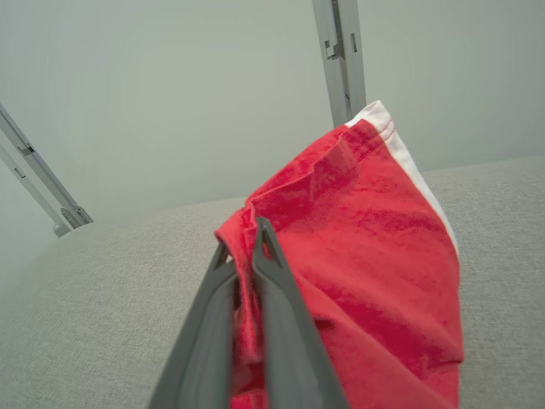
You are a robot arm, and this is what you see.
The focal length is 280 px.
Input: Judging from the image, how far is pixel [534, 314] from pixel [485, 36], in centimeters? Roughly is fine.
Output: About 55 centimeters.
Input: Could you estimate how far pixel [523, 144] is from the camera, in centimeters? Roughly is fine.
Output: About 63 centimeters.
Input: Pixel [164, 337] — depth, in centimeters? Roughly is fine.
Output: About 25 centimeters.
